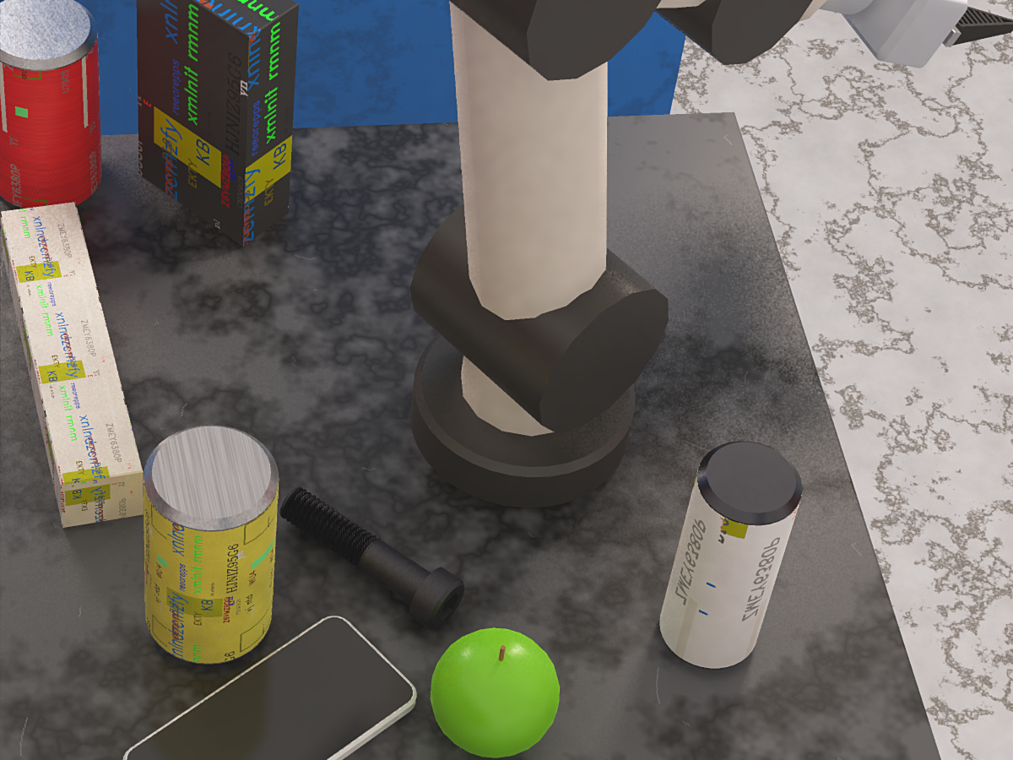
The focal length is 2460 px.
When the can @ (729, 553) and point (124, 160) are compared by camera distance, the farther is point (124, 160).
The picture puts point (795, 349) at a depth of 1.47 m.
From the lens, point (700, 453) is about 1.40 m away.
The estimated distance from the box @ (71, 366) to the bolt @ (377, 559) is 0.20 m.
